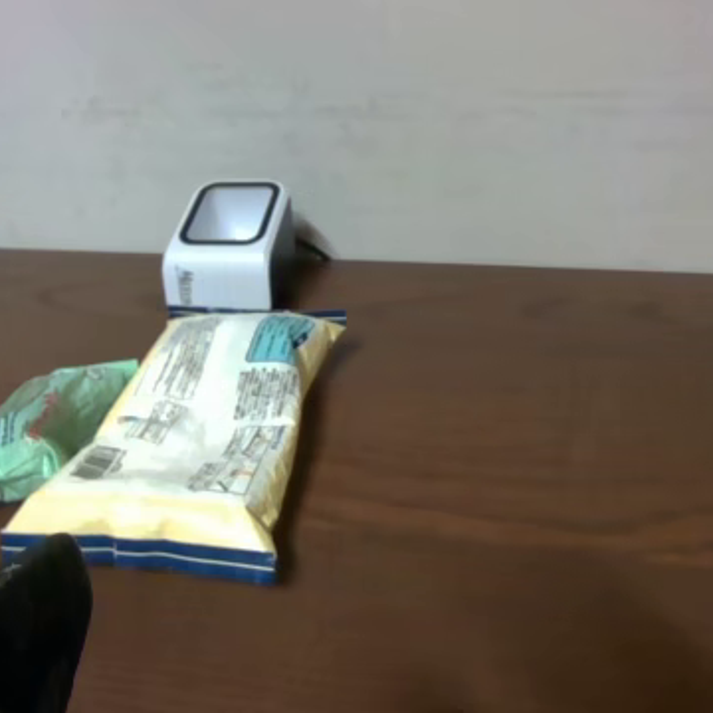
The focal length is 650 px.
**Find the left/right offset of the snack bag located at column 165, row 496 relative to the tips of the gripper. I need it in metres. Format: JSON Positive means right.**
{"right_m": -0.111}

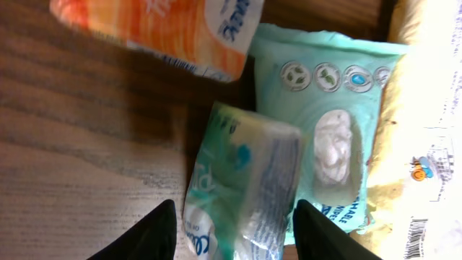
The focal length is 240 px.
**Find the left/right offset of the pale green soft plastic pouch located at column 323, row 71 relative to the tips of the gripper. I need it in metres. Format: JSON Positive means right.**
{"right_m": 0.042}

